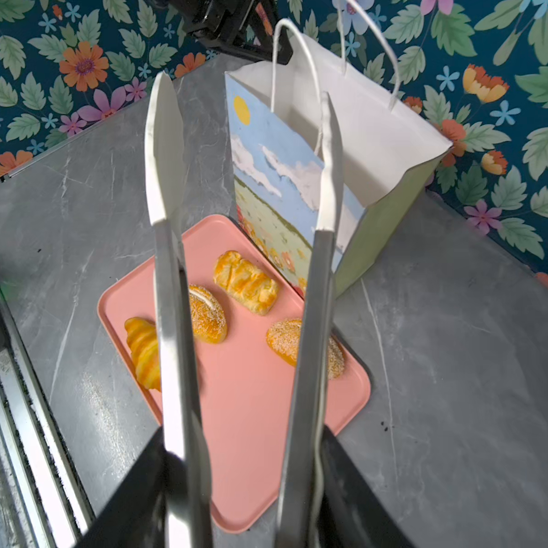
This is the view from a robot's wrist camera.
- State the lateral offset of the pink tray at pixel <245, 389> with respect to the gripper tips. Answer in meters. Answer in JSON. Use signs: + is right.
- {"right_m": 0.011}
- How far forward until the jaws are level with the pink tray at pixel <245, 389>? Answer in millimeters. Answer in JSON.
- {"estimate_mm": 265}
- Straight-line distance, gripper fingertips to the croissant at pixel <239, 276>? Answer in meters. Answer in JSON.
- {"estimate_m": 0.383}
